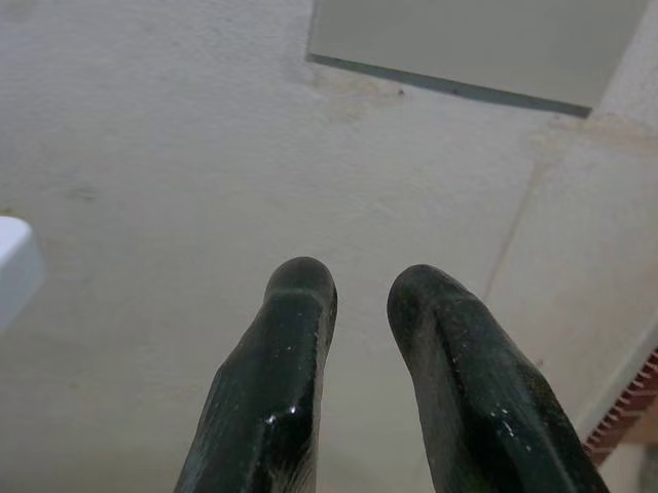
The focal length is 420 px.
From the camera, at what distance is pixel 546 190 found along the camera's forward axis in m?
0.478

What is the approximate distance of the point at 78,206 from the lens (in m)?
0.402

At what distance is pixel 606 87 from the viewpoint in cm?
43.2

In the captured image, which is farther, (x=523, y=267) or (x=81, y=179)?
(x=523, y=267)

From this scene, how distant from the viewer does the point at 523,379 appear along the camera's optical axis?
62 mm

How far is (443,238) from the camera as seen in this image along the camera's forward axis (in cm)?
48.6

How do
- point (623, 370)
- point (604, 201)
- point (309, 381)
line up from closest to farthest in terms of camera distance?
1. point (309, 381)
2. point (604, 201)
3. point (623, 370)

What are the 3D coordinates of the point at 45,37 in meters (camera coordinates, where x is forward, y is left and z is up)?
(0.331, 0.229, 0.166)

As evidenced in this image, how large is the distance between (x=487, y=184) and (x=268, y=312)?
437 millimetres

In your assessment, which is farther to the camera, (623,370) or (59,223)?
(623,370)

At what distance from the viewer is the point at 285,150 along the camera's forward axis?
16.08 inches

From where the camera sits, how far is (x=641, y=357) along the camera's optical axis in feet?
2.071

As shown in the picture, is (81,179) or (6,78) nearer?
(6,78)

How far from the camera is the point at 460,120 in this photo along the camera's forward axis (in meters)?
0.421

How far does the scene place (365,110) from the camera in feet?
1.318

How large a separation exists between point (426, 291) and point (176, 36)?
1.158 ft

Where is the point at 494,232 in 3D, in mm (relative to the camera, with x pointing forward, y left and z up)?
(494, -190, 15)

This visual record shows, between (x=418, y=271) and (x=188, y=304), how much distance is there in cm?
42.6

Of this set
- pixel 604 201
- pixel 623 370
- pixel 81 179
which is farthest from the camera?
pixel 623 370

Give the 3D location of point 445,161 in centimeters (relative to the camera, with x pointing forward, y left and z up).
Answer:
(44.1, -11.9, 8.8)

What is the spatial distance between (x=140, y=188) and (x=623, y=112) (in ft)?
1.676

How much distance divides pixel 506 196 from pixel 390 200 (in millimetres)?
136

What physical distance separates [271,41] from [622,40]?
0.344 metres
